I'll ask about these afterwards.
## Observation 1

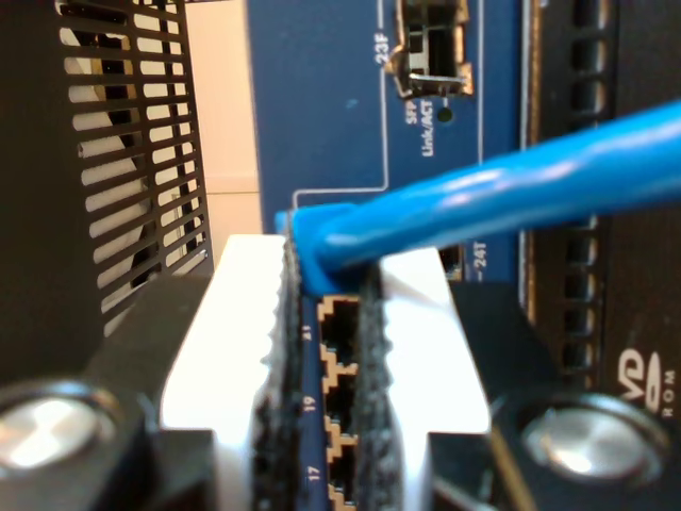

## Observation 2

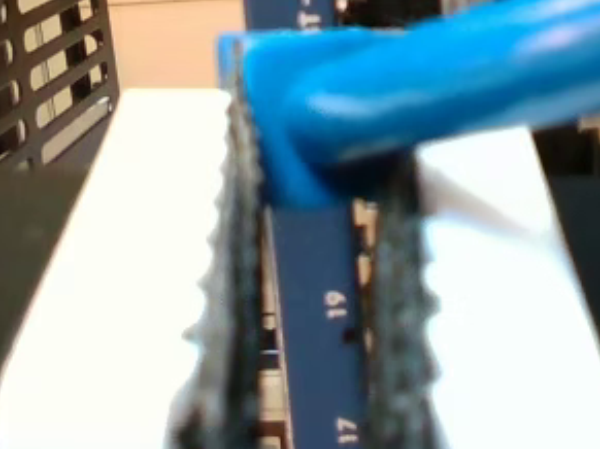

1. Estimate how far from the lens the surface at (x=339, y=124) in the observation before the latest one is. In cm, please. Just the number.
11.4
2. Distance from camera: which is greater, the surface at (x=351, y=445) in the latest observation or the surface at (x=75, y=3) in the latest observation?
surface at (x=75, y=3) in the latest observation
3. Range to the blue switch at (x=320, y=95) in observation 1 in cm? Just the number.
11.3
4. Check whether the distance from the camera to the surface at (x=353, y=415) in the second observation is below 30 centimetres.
Yes.
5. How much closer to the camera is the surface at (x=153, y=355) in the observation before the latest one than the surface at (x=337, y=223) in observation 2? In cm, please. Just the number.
5.9
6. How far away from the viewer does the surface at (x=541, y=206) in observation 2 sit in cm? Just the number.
9.2
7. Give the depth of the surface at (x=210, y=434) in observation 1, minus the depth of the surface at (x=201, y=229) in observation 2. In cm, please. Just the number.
-2.4
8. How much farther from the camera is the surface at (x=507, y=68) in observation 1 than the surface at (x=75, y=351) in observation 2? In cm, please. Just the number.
3.2
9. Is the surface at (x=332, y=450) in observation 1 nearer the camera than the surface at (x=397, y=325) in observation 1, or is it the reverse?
surface at (x=397, y=325) in observation 1
